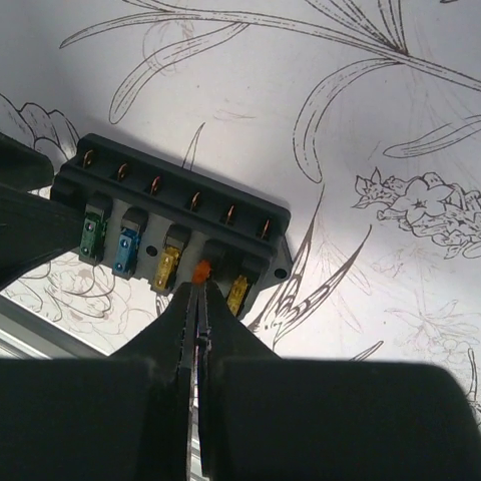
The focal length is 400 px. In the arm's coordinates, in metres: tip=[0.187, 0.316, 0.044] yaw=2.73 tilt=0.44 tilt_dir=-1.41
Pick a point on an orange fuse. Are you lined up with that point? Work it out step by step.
Orange fuse: at (201, 271)
Spot straight below the gripper: (211, 242)
Offset right in the image: about 0.005 m, ignoring height (the point only appears left of the landing spot because of the viewpoint)
Offset up in the image: about 0.009 m, ignoring height (the point only appears below the landing spot because of the viewpoint)
Image right, in the arm's axes = (cos(yaw), sin(yaw)) = (cos(2.73), sin(2.73)) = (-0.916, 0.400)
Image up, in the arm's axes = (-sin(yaw), cos(yaw)) = (-0.400, -0.916)
Move = offset right * image right + offset up * image up = 0.005 * (-0.916, 0.400) + 0.009 * (-0.400, -0.916) = (-0.008, -0.006) m
Goal = tip + move = (0.187, 0.316) + (-0.008, -0.006) = (0.179, 0.310) m
Length of the move = sqrt((-0.008)^2 + (-0.006)^2) = 0.010 m
Lined up (within 0.02 m)? 0.010 < 0.02, so yes
